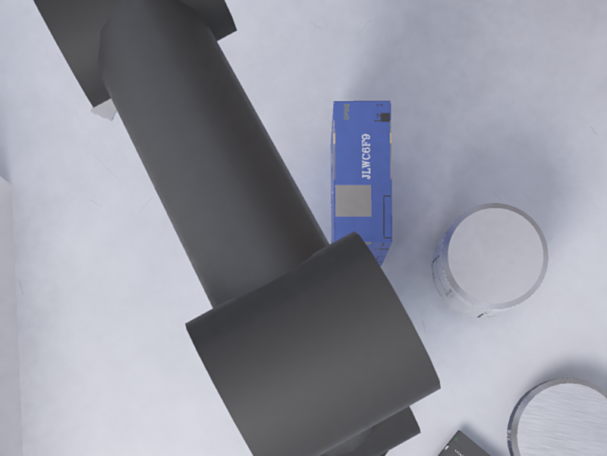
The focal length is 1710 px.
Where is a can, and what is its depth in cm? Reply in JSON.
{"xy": [489, 261], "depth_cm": 117.6}
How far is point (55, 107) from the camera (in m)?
1.30
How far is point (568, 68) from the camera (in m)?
1.30
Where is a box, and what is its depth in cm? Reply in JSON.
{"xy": [362, 173], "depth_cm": 111.3}
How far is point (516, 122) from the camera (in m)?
1.30
